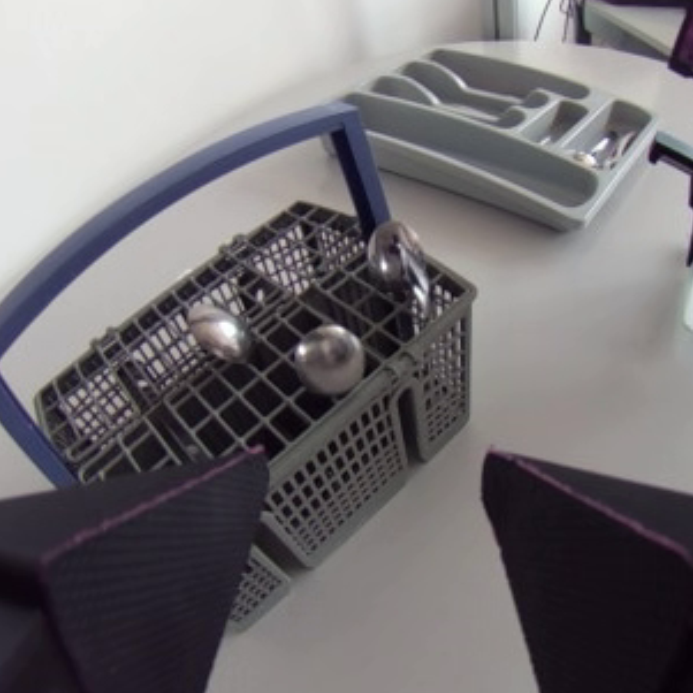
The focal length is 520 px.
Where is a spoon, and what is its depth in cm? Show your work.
Location: (330, 348)
Edge pixels: (329, 325), (329, 394)
Apparent size = 394 − 325 = 69 px
Actual size ≈ 2.8 cm
Depth = focal length × actual size / apparent size = 520 × 2.8 / 69 = 21.1 cm
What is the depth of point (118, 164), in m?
0.662
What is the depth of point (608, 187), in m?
0.452
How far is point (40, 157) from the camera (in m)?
0.560
